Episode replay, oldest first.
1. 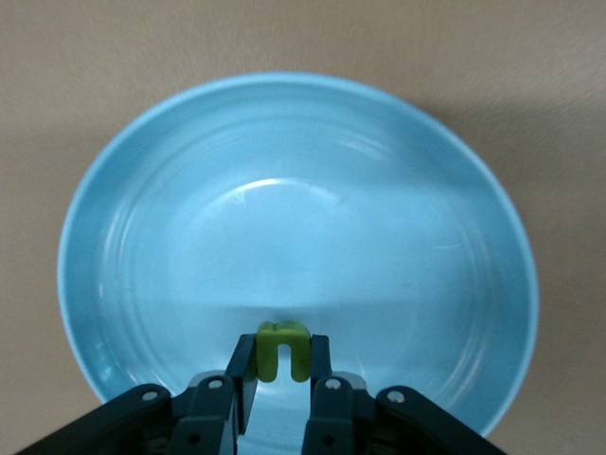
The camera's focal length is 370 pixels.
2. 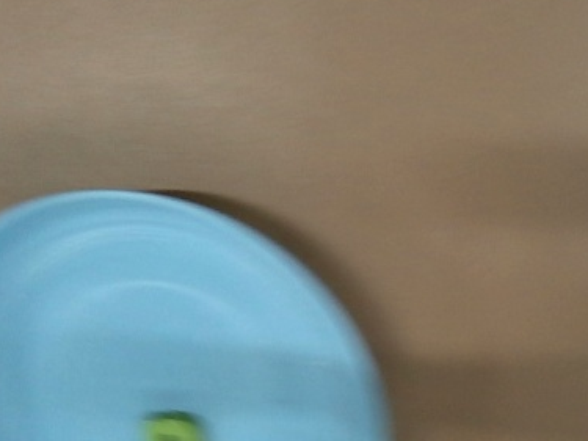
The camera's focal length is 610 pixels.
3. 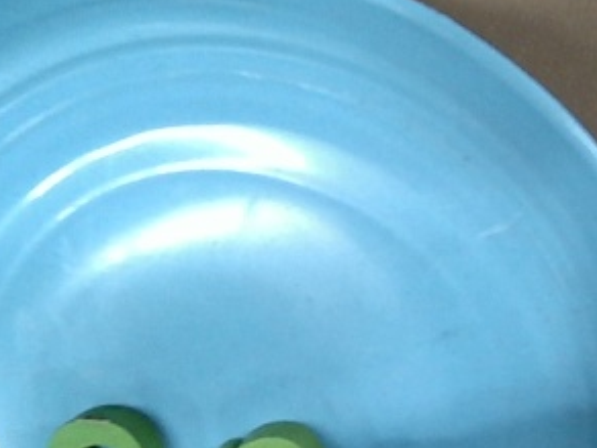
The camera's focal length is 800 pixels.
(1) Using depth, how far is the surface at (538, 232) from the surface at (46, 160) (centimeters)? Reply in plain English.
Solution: Going straight from the surface at (538, 232) to the surface at (46, 160) covers 10.1 cm.
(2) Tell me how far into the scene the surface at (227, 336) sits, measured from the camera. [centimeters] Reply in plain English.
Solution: The photo places the surface at (227, 336) at a depth of 17.3 cm.
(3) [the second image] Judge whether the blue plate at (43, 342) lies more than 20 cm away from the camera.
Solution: yep
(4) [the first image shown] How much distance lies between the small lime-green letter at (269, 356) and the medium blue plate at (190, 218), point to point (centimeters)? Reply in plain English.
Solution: Between the small lime-green letter at (269, 356) and the medium blue plate at (190, 218), the distance is 7.0 cm.
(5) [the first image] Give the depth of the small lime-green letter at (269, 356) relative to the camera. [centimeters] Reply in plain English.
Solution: Relative to the camera, the small lime-green letter at (269, 356) sits at a depth of 14.9 cm.
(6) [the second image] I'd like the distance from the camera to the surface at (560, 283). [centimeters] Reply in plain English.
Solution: The surface at (560, 283) is at a depth of 22.9 cm.
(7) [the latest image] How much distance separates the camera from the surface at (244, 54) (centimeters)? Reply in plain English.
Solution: The depth at the surface at (244, 54) is 15.5 cm.
